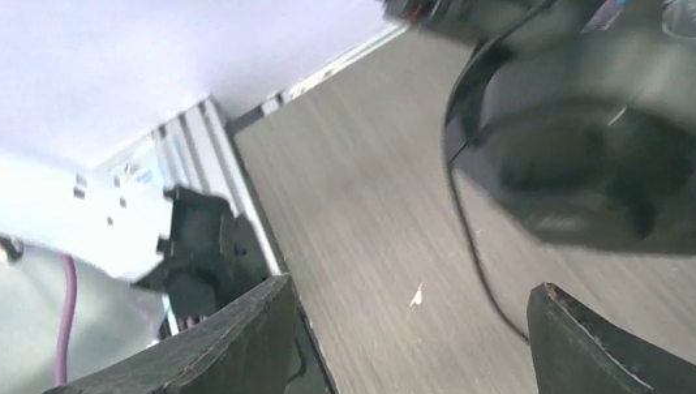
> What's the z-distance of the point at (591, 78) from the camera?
11.6 centimetres
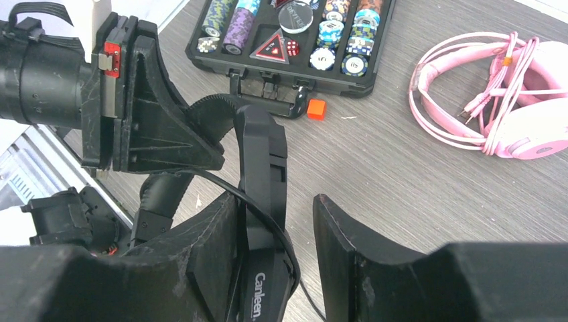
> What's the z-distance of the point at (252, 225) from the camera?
13.2 centimetres
